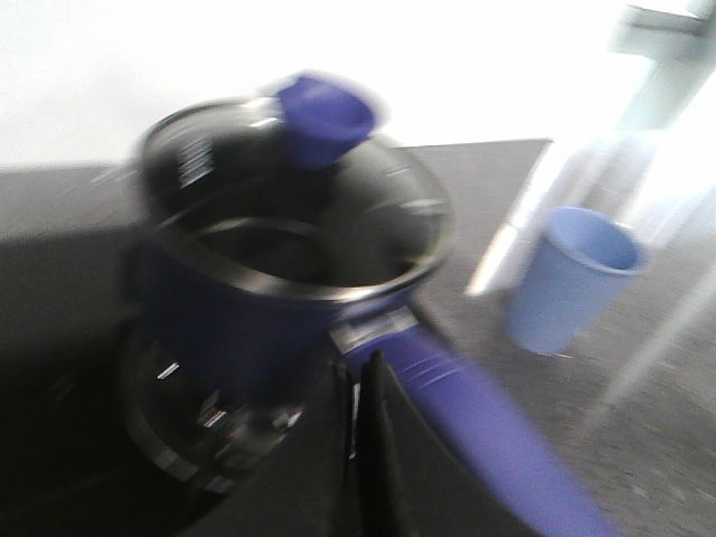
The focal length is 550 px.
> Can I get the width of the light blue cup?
about 6.7cm
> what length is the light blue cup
about 12.6cm
